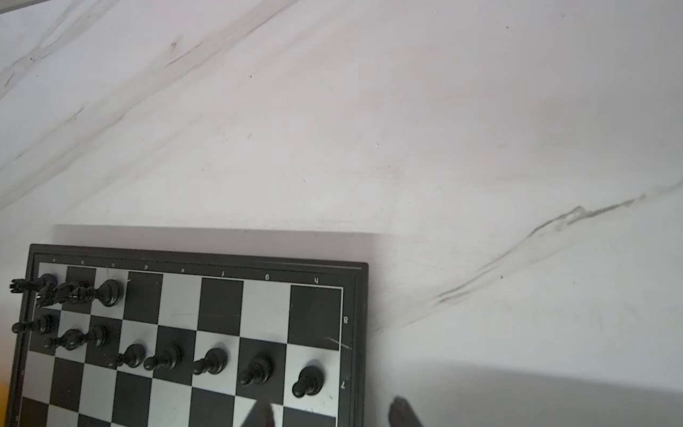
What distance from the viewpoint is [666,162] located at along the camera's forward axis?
19.9cm

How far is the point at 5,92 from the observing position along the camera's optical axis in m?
0.395

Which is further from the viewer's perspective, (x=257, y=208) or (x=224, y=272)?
(x=257, y=208)

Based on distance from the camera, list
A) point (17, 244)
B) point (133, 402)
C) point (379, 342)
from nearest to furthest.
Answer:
point (379, 342), point (133, 402), point (17, 244)

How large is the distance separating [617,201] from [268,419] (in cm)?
21.2

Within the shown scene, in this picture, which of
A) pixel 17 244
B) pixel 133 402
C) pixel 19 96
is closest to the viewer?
pixel 133 402

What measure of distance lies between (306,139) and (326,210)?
0.174ft

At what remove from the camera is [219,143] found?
0.292m

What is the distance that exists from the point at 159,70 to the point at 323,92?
167mm

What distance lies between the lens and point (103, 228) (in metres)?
0.321

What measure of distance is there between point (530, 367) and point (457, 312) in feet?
0.151

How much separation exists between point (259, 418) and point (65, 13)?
478mm

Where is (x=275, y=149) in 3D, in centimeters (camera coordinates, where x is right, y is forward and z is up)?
(-5.1, 27.5, 4.7)

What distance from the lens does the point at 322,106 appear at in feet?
0.876

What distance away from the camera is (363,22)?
265 mm

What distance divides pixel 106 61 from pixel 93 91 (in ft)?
0.101

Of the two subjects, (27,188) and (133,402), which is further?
(27,188)

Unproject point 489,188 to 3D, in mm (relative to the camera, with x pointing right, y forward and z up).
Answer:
(90, 224, 15)

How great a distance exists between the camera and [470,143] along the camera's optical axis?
0.758ft

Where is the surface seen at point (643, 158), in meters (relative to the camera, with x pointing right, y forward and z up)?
(0.164, 0.202, 0.028)

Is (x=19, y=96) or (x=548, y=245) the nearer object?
(x=548, y=245)

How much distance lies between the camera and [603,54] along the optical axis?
0.215 metres

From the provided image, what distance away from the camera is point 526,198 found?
217mm
